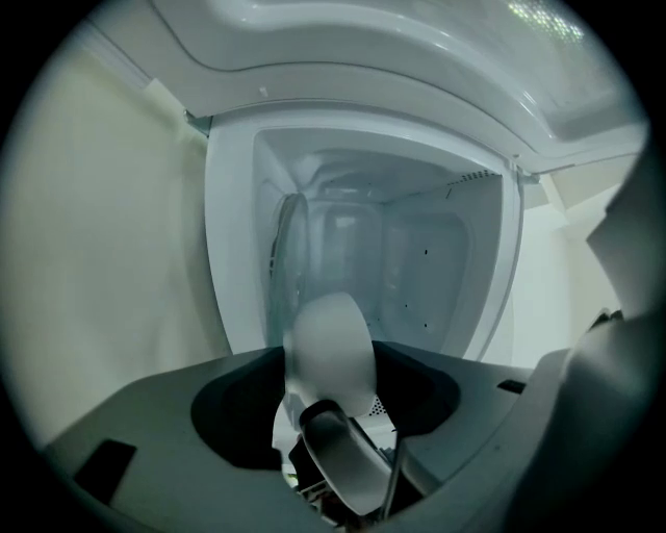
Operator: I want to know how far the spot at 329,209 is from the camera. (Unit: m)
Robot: About 0.322 m.
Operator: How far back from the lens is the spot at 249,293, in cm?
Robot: About 8.1 cm.
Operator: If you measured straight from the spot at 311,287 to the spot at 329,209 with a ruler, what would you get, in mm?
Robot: About 182 mm.
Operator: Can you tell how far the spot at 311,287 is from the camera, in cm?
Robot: About 36.6 cm.
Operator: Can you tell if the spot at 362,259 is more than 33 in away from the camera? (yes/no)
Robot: No.
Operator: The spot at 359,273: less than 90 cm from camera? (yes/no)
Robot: Yes.
